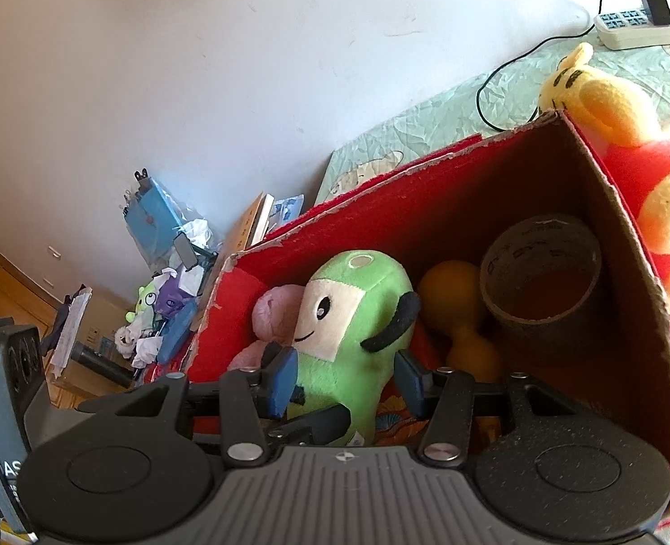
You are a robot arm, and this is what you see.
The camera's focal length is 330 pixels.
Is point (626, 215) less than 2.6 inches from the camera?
No

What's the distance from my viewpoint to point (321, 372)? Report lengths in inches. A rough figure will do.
Close to 7 inches.

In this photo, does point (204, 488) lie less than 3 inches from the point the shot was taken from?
Yes

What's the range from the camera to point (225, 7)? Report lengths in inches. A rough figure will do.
About 17 inches.

